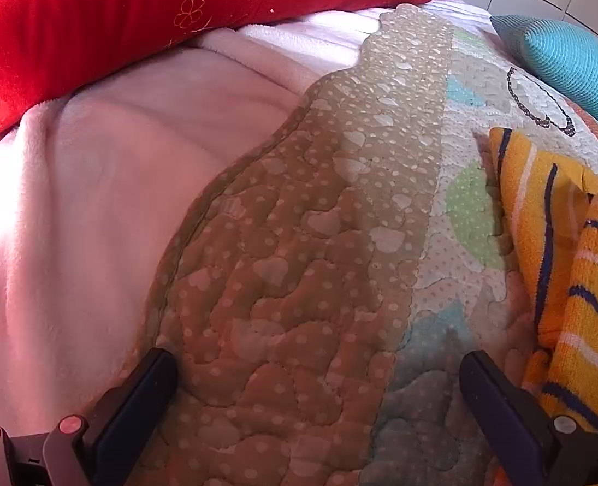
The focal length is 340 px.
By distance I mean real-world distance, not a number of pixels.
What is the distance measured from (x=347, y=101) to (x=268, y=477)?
20.4 cm

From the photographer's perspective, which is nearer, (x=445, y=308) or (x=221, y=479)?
(x=221, y=479)

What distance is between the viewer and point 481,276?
0.139m

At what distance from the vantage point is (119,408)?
71mm

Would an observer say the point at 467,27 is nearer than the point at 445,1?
Yes

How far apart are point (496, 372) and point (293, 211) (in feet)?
0.328

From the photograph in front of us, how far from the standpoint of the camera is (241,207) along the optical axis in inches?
5.44

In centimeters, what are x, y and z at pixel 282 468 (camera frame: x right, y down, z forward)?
(-0.6, 6.6, 8.2)

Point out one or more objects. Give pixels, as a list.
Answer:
- pale pink fleece blanket (23, 243)

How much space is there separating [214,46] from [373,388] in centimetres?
29.7

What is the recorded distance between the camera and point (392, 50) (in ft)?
0.979

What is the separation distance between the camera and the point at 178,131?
0.177 meters

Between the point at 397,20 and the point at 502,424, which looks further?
the point at 397,20

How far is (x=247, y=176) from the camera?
14.8 cm

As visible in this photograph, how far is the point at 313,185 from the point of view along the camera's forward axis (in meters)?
0.152

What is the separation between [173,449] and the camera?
0.081 meters

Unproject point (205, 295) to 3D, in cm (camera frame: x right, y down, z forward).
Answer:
(-3.3, 1.8, 11.3)

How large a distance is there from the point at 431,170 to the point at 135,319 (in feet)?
0.543
